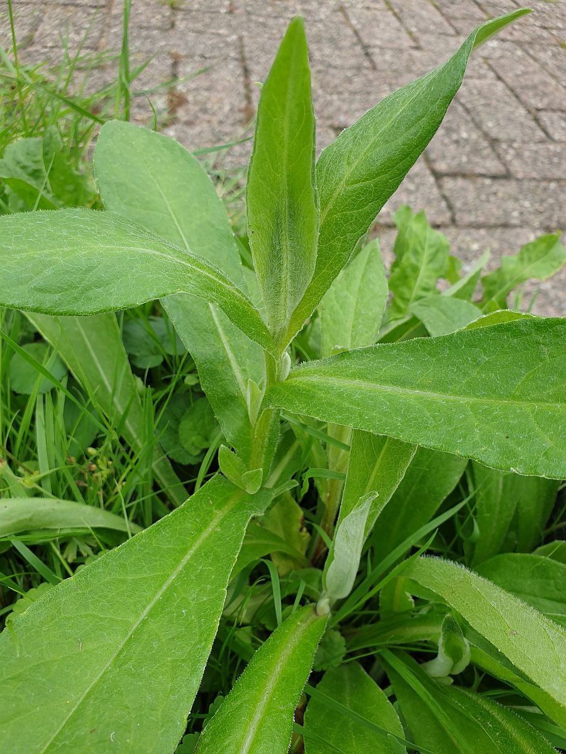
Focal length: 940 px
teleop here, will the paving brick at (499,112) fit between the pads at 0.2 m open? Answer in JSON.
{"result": true}
